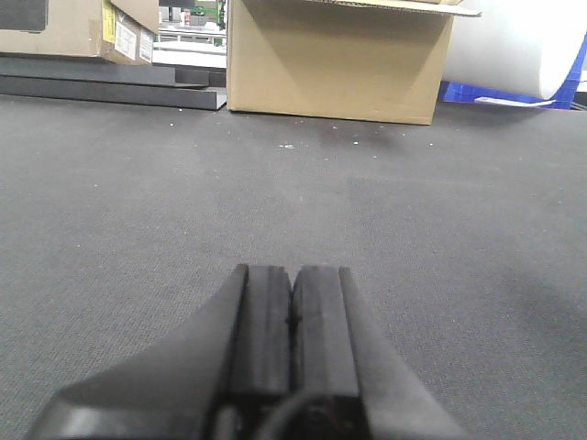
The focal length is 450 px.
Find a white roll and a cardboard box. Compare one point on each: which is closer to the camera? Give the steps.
White roll: pixel (518, 49), depth ≈ 102.1 cm
Cardboard box: pixel (347, 59), depth ≈ 92.0 cm
Comparison: 92.0 < 102.1
Closer to the camera: cardboard box
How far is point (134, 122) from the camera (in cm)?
82.8
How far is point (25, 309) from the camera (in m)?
0.321
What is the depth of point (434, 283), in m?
0.391
